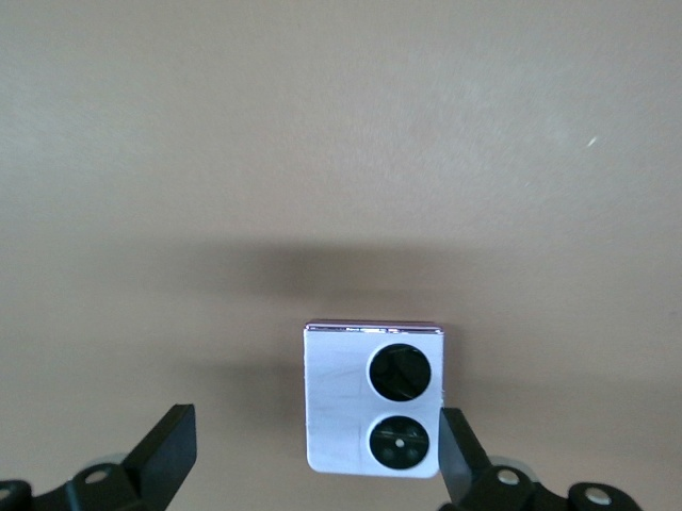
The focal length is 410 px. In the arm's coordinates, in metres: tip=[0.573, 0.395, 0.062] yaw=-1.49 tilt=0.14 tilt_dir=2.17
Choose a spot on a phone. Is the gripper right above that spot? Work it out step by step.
Phone: at (372, 399)
Going straight down, the gripper lands at: (337, 363)
Error right in the image ≈ 0.017 m
Error up in the image ≈ -0.019 m
Image right, in the arm's axes = (cos(yaw), sin(yaw)) = (cos(-1.49), sin(-1.49)) = (0.081, -0.997)
Image up, in the arm's axes = (-sin(yaw), cos(yaw)) = (0.997, 0.081)
Move = error right × image right + error up × image up = 0.017 × (0.081, -0.997) + (-0.019) × (0.997, 0.081) = (-0.018, -0.018) m
Goal = tip + move = (0.573, 0.395) + (-0.018, -0.018) = (0.555, 0.377) m
Length of the move = √((-0.018)² + (-0.018)²) = 0.025 m
Lined up (within 0.02 m)? 0.025 ≥ 0.02, so no
